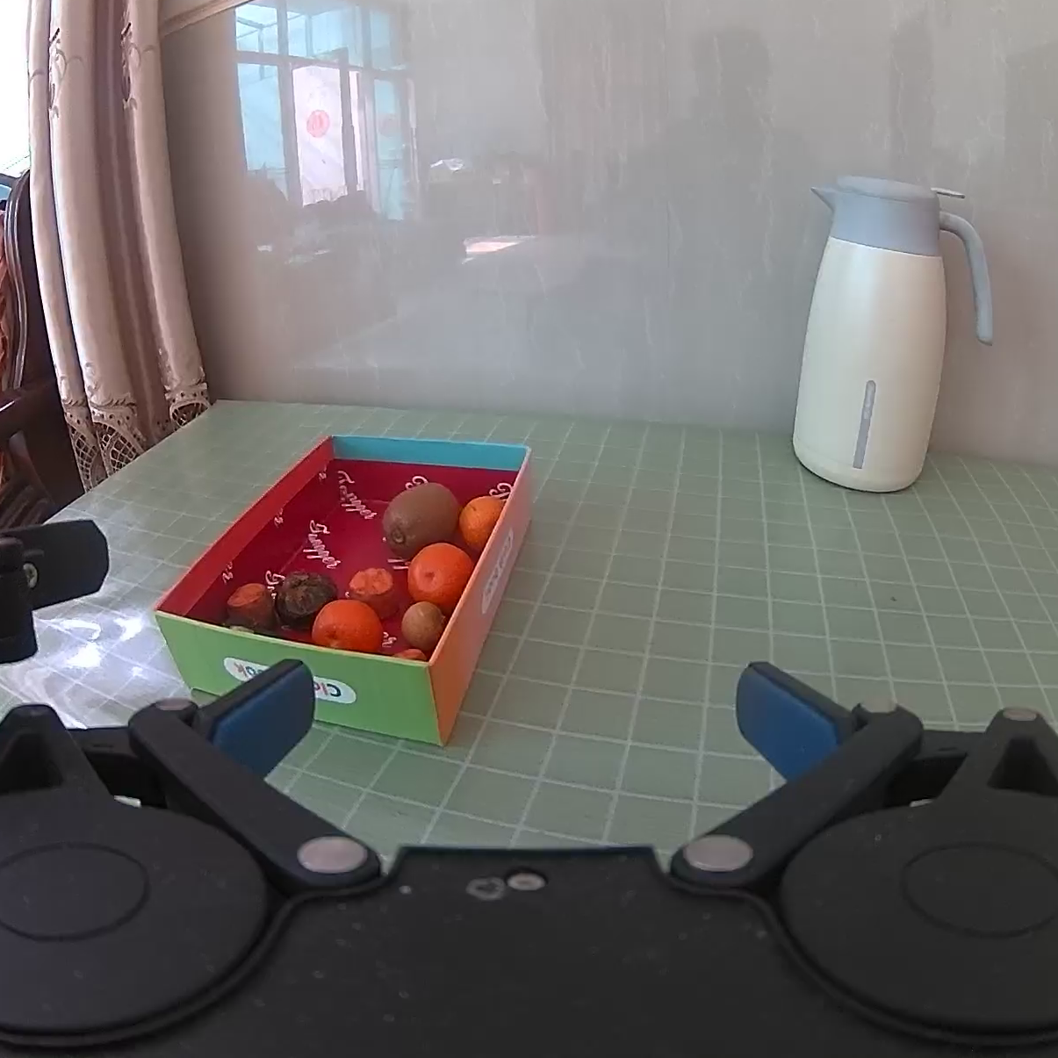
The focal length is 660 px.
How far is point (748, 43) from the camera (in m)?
0.457
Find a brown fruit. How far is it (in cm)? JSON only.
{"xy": [422, 623], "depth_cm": 34.9}
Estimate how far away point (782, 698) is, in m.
0.106
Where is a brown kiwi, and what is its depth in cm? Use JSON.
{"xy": [422, 516], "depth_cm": 41.7}
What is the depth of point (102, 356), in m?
0.655
